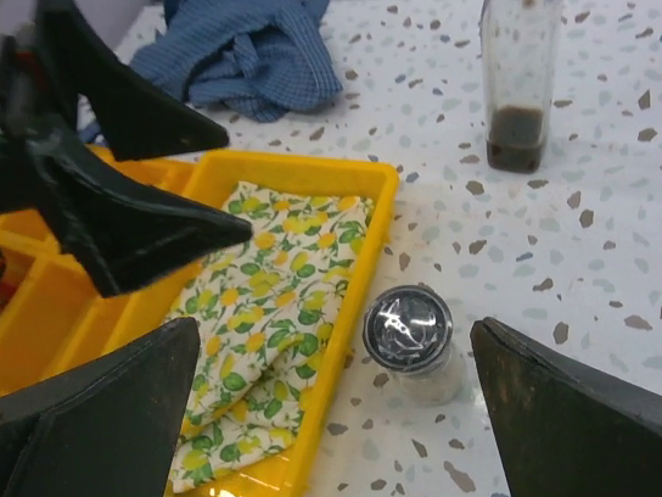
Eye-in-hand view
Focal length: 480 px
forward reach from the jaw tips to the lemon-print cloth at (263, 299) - 7.9 inches
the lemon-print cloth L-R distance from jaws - 2.9 inches to the left
